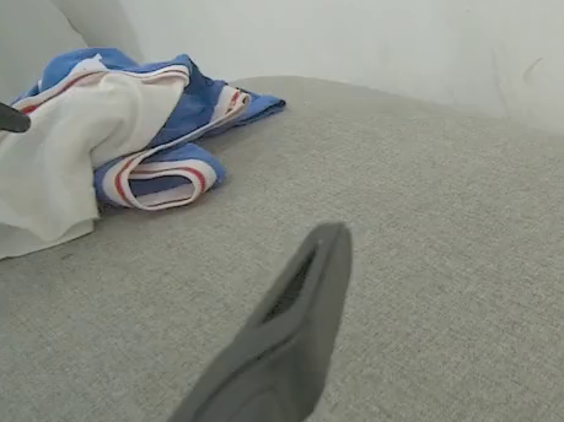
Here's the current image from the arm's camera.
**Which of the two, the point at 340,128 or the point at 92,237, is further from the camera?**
The point at 340,128.

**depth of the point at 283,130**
Approx. 435 mm.

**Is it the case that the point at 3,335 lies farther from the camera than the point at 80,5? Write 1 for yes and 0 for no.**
0

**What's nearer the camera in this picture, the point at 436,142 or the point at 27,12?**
The point at 436,142.

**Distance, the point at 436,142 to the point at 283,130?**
Approx. 114 mm.

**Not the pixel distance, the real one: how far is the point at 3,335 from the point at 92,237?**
Approx. 74 mm.

